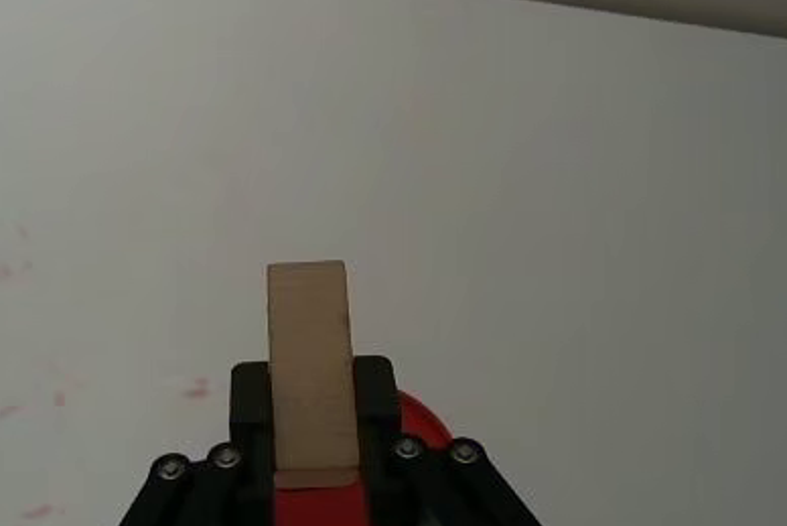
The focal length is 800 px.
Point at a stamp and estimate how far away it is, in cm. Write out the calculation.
Pixel: (311, 368)
Edges: (305, 263), (318, 488)
Size in pixels = √((318 − 305)² + (488 − 263)²) = 225 px
Real size ≈ 4.7 cm
Depth = focal length × real size ÷ size in pixels = 800 × 4.7 ÷ 225 = 16.7 cm
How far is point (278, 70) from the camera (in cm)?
31.8
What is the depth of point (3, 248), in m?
0.27
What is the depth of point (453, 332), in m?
0.27
